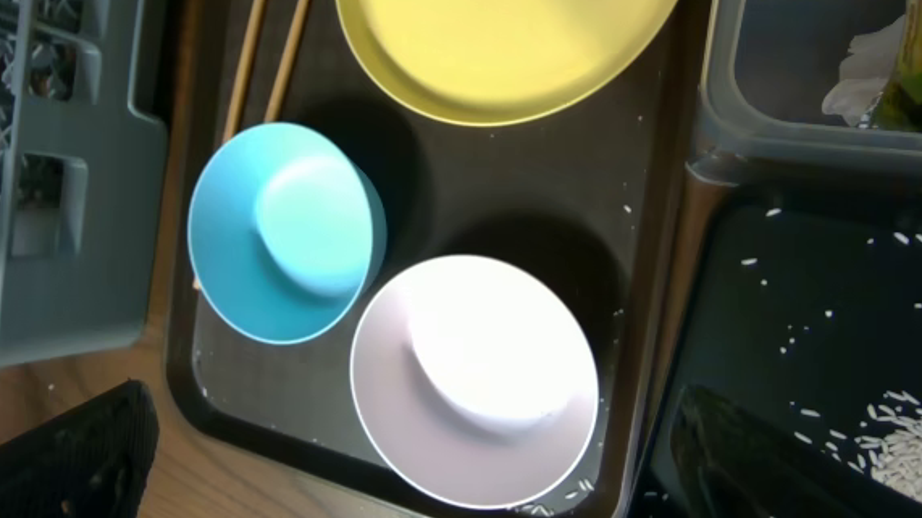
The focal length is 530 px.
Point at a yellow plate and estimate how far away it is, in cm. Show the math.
Position in the image: (493, 33)
Edge pixels: (347, 37), (651, 37)
Size in the image = 651 - 347 = 304 px
Actual size ≈ 15.8 cm
Distance = focal length * actual size / size in the image = 530 * 15.8 / 304 = 27.5 cm
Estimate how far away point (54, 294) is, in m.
0.321
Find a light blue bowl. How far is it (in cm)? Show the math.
Position in the image: (288, 223)
Edge pixels: (208, 161), (351, 304)
Size in the image = sqrt((351 - 208)^2 + (304 - 161)^2) = 202 px
Actual size ≈ 11.5 cm
Distance = focal length * actual size / size in the image = 530 * 11.5 / 202 = 30.2 cm
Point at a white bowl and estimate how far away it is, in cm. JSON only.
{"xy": [473, 376], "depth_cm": 28.7}
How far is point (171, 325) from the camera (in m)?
0.362
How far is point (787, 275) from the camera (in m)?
0.236
